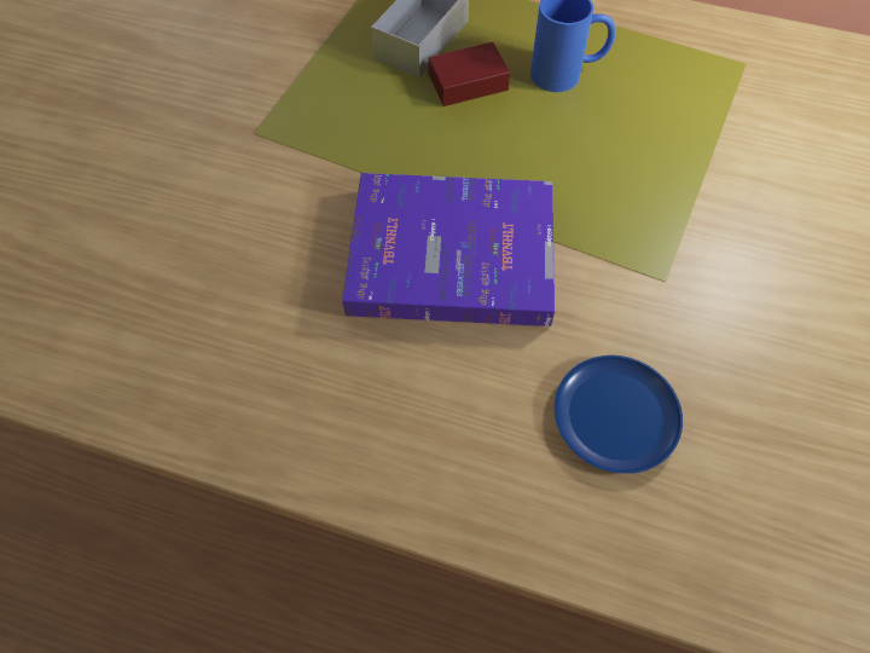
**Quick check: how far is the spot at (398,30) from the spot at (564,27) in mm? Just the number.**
262

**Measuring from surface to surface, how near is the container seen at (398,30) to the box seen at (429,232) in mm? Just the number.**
199

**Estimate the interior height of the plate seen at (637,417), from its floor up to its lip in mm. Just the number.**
10

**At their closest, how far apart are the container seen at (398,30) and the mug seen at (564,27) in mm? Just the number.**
122

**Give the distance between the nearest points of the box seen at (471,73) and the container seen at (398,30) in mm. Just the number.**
8

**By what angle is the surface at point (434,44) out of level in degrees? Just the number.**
90

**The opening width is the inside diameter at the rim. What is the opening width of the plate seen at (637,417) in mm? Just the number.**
126

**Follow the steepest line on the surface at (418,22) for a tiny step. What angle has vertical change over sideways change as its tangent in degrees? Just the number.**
1

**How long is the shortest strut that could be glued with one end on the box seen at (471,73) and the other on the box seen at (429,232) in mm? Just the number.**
147

